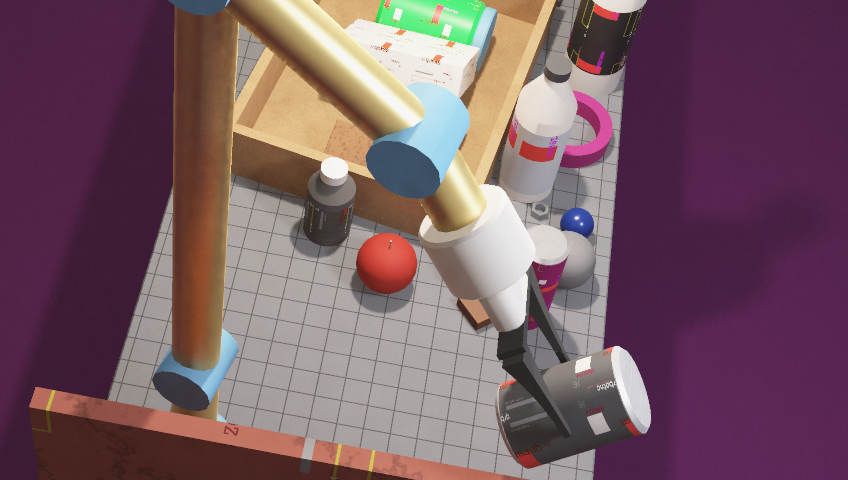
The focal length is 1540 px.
Let me know the depth of the can @ (585, 403).
1.22 meters

Let me know the depth of the bottle @ (538, 133).
1.73 meters

Let me know the depth of the surface at (496, 55).
1.97 meters

Let me know the depth of the surface at (467, 154).
1.86 meters

Let me know the depth of the surface at (635, 74).
3.04 meters

Let me know the depth of the surface at (781, 474).
2.54 meters

Is it the surface at (703, 99) or the box @ (418, 55) that's farther from the camera?
The surface at (703, 99)

If I'm looking through this camera, how far away is the surface at (245, 99)?
1.77 meters

